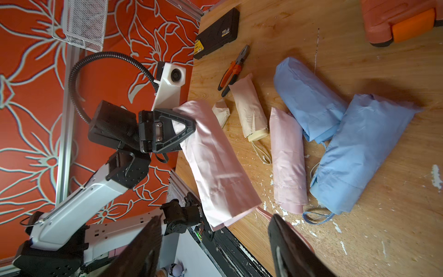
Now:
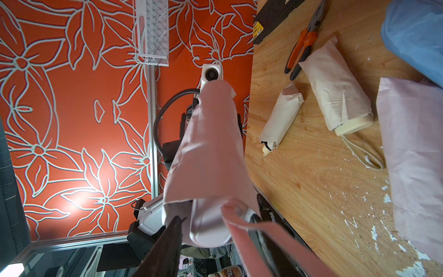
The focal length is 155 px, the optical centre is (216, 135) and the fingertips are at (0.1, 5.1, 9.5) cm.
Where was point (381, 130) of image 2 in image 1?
[271, 139]
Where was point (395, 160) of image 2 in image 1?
[275, 157]
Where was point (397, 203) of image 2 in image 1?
[275, 182]
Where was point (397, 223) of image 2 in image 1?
[274, 195]
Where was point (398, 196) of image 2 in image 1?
[276, 178]
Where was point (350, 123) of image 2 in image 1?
[256, 133]
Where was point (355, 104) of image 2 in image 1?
[259, 121]
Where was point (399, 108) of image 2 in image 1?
[278, 126]
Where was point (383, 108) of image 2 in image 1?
[272, 125]
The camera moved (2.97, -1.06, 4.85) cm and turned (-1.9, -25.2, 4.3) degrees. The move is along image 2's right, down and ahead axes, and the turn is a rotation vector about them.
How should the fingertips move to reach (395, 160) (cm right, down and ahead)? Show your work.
Match in image 1: (275, 157)
Lens distortion: small
Without the rotation = (275, 157) rotated by (1.9, 25.2, -4.3) degrees = (378, 149)
Shift in x = 378 - 395 = -17 px
Pixels from centre = 378 - 216 = 162 px
Depth = (focal length * move right - pixels from centre * move ahead) / shift = (155 * 2.97 - 162 * 4.85) / (-17) = (460.35 - 785.7) / (-17) = -325.35 / (-17) = 19.1 cm
Right of the camera = (x - centre x) * depth / focal length = (395 - 216) * 19.1 / 155 = 22.1 cm
Down from the camera = (y - centre y) * depth / focal length = (160 - 135) * 19.1 / 155 = 3.1 cm
From the fingertips = (right, down, depth) - fingertips = (22.1, 3.1, 19.1) - (0.1, 5.1, 9.5) = (22.0, -2.0, 9.6) cm
Between the fingers? no
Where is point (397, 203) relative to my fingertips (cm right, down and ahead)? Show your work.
Match in image 1: (275, 182)
Lens distortion: small
Without the rotation = (275, 182) rotated by (1.9, 25.2, -4.3) degrees = (380, 183)
Shift in y = 183 - 203 = -20 px
Pixels from centre = 183 - 135 = 48 px
Depth = (focal length * move down - pixels from centre * move ahead) / shift = (155 * (-1.06) - 48 * 4.85) / (-20) = (-164.3 - 232.8) / (-20) = -397.1 / (-20) = 19.9 cm
Right of the camera ≈ 23.2 cm
Down from the camera ≈ 8.2 cm
From the fingertips = (right, down, depth) - fingertips = (23.2, 8.2, 19.9) - (0.1, 5.1, 9.5) = (23.1, 3.1, 10.4) cm
Between the fingers? no
